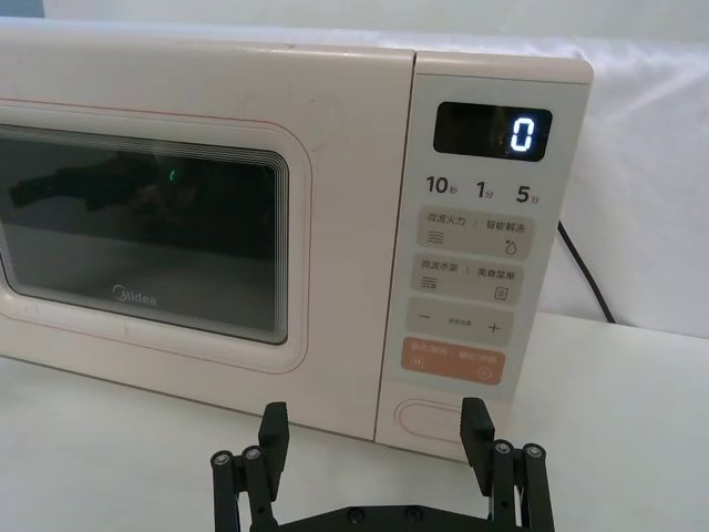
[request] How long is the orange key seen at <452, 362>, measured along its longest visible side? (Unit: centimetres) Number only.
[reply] 5.9
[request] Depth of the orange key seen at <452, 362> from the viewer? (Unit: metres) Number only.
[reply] 0.262
